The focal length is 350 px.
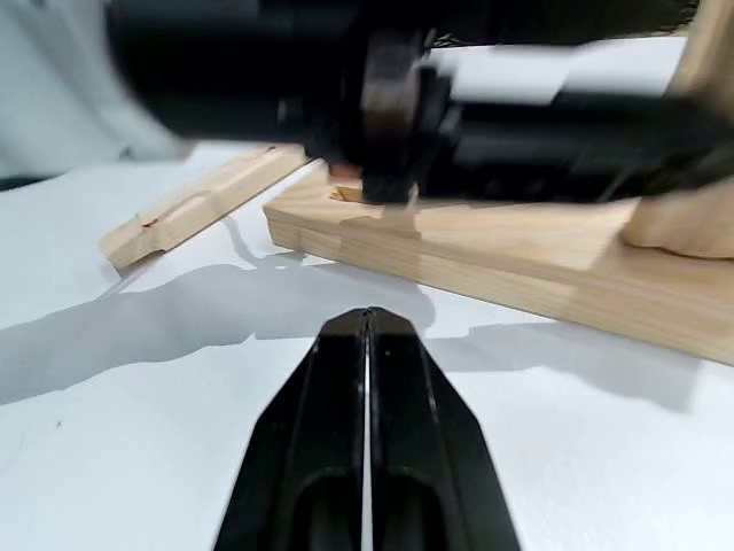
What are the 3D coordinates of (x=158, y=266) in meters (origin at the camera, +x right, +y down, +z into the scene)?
(-0.136, -0.019, 0.227)

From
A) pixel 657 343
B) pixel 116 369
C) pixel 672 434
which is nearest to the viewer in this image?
pixel 672 434

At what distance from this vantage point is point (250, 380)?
0.14m

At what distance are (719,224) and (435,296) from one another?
10.1 cm

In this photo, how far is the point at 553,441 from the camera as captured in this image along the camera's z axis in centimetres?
10.8

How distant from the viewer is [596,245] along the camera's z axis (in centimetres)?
13.6

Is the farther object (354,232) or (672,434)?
(354,232)

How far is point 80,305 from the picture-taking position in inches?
8.40

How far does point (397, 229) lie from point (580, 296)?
0.08 metres

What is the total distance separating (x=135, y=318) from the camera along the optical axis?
0.19 m

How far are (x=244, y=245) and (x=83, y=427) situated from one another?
12.9 cm

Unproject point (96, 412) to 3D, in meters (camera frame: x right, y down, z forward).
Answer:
(-0.117, 0.051, 0.150)

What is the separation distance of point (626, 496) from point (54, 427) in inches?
8.43

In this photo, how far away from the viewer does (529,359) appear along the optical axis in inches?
5.08

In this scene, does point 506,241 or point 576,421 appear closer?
point 576,421

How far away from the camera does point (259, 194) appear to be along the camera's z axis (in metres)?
0.28

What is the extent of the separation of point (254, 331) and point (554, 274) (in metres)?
0.14

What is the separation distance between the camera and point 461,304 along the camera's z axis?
0.512 feet

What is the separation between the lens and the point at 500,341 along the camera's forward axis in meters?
0.14

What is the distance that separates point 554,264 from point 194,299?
179 mm

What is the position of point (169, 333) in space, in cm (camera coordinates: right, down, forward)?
(-10.0, 1.9, 17.6)

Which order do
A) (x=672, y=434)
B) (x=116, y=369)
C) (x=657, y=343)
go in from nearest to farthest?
(x=672, y=434)
(x=657, y=343)
(x=116, y=369)

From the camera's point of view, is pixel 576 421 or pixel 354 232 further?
pixel 354 232
